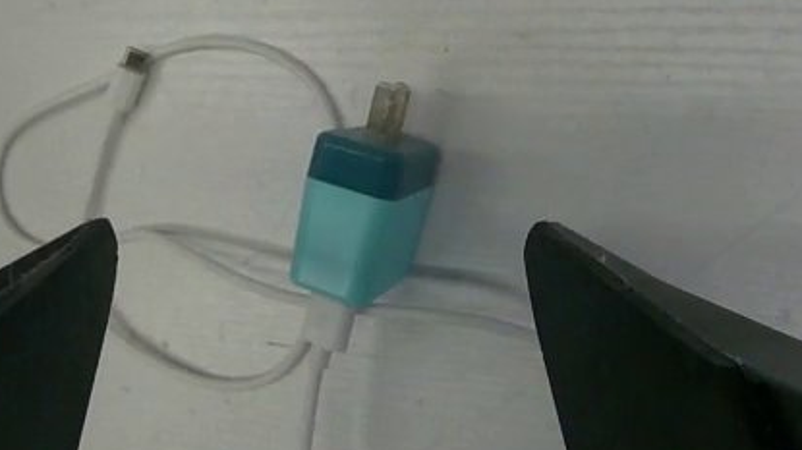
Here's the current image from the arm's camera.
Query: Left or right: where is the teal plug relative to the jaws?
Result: Right
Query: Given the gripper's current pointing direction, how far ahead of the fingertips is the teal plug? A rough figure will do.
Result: Roughly 4 centimetres
